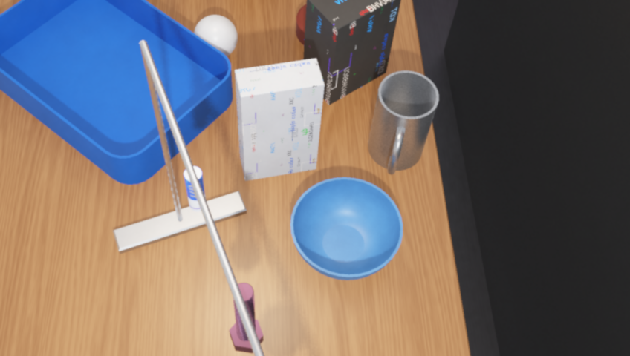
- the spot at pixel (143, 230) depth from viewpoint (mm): 910
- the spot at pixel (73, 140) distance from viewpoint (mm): 956
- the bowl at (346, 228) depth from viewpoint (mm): 934
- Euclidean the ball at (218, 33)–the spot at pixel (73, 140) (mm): 238
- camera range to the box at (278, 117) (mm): 865
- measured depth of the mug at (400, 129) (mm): 900
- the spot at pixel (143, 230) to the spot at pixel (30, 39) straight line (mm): 360
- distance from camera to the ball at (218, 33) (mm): 1022
